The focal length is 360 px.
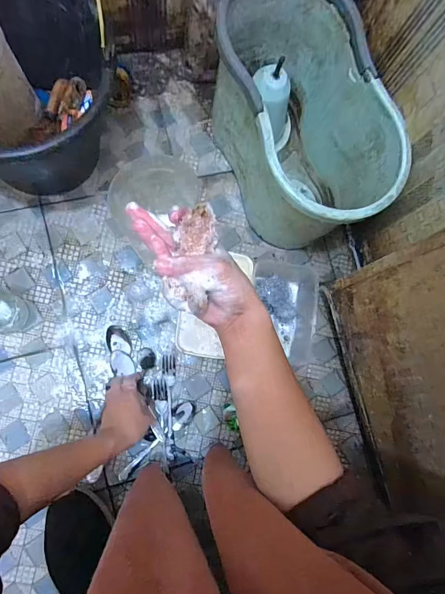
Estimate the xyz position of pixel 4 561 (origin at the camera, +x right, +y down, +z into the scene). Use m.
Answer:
(-0.347, 0.421, 0.510)

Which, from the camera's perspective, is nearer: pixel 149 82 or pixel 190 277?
pixel 190 277

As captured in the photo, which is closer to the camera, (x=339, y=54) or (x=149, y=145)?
(x=339, y=54)

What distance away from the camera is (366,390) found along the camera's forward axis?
0.591m

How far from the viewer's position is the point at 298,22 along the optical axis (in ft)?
2.078

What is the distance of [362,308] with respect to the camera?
1.839 feet

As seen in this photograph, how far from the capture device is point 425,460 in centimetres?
48.4

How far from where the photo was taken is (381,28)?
0.579 meters

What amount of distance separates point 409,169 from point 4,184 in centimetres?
63.3

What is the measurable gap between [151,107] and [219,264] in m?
0.514

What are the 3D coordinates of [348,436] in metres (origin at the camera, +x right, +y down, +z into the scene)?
(0.231, 0.261, 0.647)

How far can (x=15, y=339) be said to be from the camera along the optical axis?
0.580 metres

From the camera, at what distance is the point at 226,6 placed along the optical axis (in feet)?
1.752

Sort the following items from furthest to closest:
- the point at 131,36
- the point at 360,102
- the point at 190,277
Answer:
1. the point at 131,36
2. the point at 360,102
3. the point at 190,277

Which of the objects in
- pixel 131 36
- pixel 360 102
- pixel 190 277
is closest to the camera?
pixel 190 277

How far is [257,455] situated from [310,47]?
64.3 centimetres

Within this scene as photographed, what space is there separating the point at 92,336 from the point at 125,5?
52.8cm

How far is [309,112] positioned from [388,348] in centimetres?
45.2

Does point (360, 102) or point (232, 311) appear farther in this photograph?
point (360, 102)

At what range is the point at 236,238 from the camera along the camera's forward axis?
2.273 feet

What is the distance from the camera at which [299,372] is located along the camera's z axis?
0.655 m

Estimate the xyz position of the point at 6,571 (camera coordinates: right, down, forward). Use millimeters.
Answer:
(-339, 434, 504)

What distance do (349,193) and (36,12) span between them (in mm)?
544
